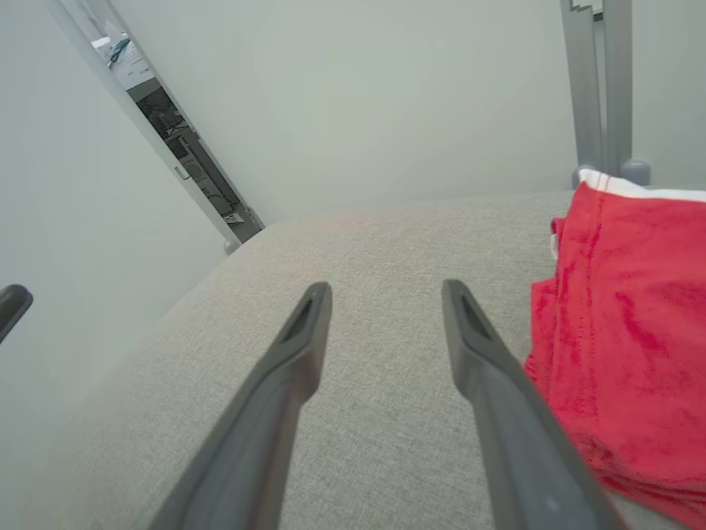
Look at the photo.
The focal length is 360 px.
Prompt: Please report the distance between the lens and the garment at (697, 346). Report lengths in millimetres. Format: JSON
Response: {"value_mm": 131}

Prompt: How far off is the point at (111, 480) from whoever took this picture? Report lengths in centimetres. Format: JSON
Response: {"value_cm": 30.9}

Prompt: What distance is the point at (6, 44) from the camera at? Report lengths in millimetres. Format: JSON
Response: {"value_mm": 665}

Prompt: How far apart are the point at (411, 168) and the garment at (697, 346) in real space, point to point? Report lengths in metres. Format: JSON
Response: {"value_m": 0.684}

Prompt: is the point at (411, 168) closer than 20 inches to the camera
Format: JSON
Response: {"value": false}

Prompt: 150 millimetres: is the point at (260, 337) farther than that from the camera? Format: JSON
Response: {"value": true}

